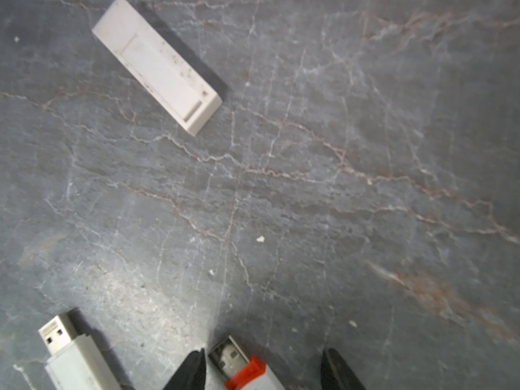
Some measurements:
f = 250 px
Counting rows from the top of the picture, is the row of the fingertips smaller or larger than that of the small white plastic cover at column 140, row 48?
The row number is larger for the fingertips.

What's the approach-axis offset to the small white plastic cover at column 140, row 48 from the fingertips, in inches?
Around 2.0 in to go.

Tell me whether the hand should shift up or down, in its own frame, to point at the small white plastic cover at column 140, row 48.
The gripper should go up.

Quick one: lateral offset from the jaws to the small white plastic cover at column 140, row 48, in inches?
From here, 1.9 in left.

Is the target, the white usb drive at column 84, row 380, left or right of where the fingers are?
I'm going with left.

